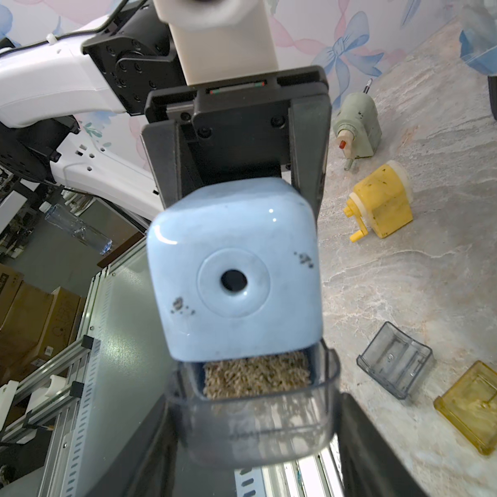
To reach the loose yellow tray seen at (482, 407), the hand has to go right.
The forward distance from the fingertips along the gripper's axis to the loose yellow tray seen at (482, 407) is 0.111 m.
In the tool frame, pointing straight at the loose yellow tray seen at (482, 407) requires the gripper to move down.
